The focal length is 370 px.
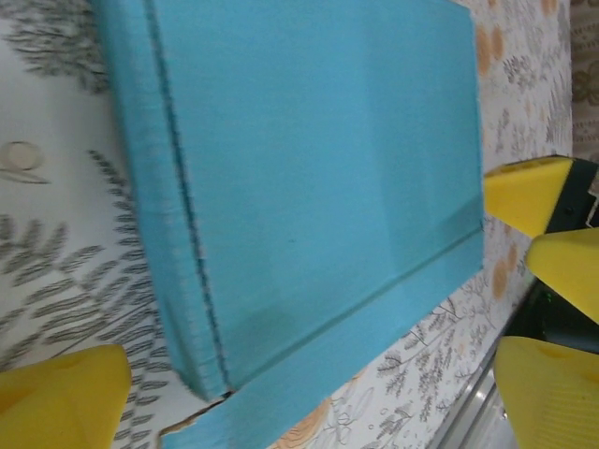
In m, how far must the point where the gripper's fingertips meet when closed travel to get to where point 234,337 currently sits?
0.023

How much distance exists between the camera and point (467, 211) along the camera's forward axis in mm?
211

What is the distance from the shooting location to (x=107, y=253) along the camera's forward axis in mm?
105

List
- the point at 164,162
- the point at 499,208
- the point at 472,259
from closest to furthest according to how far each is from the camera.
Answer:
the point at 164,162
the point at 472,259
the point at 499,208

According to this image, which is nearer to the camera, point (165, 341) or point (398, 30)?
point (165, 341)

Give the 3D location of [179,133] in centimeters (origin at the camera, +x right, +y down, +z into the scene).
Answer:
(-3.0, -2.2, 8.9)

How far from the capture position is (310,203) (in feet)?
0.399

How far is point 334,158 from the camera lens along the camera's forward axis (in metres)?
0.129

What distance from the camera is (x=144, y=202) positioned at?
98 millimetres

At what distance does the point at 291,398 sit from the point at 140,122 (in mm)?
95

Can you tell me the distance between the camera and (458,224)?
20.2 cm

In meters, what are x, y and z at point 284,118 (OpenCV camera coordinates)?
(-0.005, -0.033, 0.112)

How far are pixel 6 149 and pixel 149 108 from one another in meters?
0.038

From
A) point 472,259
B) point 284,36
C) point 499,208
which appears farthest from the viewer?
point 499,208

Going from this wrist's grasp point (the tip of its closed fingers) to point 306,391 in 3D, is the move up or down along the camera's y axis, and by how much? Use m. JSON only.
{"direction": "down", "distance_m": 0.022}

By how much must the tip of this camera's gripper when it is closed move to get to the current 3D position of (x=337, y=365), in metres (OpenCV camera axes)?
(0.011, 0.018, 0.041)

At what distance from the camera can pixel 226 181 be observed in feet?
0.324

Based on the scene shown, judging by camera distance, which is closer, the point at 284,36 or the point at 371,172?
the point at 284,36

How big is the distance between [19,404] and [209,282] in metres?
0.044

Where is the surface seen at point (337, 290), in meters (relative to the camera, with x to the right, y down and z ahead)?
(0.013, 0.024, 0.133)

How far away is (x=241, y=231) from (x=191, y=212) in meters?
0.016

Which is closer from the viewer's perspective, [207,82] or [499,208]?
[207,82]

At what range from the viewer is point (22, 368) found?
0.261 ft

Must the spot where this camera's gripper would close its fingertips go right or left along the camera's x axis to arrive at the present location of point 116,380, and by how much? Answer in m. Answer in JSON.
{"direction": "left", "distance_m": 0.048}

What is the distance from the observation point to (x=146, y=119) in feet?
0.277

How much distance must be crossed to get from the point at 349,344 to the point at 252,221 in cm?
6.6

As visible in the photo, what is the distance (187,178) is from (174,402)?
7.8 cm
